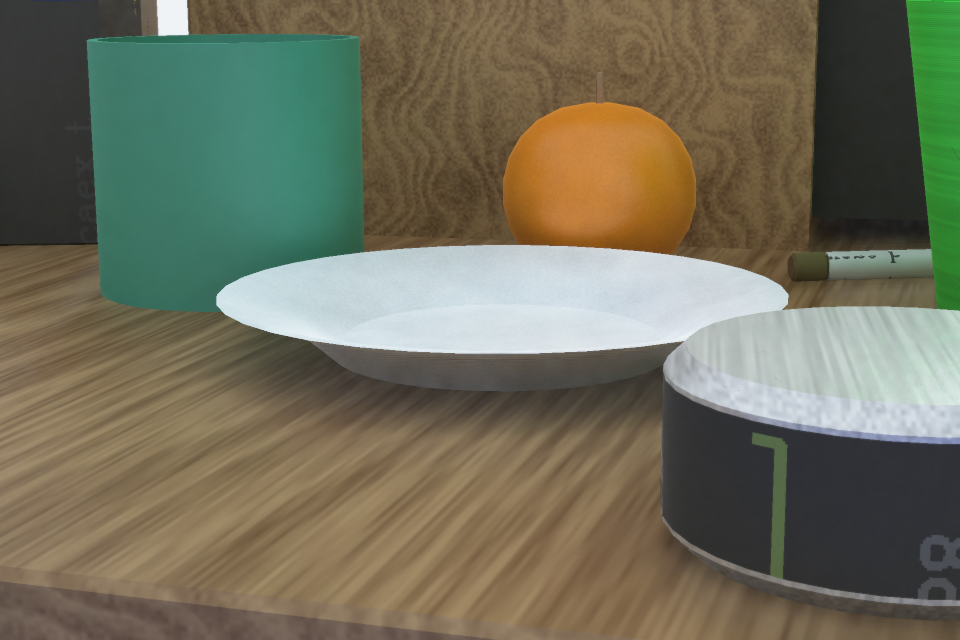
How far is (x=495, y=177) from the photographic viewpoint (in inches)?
24.70

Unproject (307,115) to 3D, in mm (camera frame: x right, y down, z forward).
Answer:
(-53, -63, 497)

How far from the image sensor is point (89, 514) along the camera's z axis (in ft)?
1.01

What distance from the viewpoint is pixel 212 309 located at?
1.632 ft

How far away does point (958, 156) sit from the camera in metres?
0.44

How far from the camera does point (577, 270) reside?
49.6 centimetres

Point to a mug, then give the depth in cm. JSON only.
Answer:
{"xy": [221, 160], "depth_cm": 48.8}

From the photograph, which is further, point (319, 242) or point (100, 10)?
point (100, 10)

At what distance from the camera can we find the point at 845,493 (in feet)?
0.82

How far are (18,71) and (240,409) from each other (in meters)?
0.28

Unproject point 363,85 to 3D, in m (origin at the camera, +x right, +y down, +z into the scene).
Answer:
(-0.046, -0.092, 0.634)

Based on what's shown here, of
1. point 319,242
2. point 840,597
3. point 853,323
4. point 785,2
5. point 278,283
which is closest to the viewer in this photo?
point 840,597

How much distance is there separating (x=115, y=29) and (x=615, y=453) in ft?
1.22

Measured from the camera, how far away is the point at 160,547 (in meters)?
0.29

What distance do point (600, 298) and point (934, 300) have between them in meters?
0.11

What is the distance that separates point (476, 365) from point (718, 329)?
0.10 metres

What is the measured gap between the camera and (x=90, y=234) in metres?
0.62

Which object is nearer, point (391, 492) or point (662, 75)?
point (391, 492)
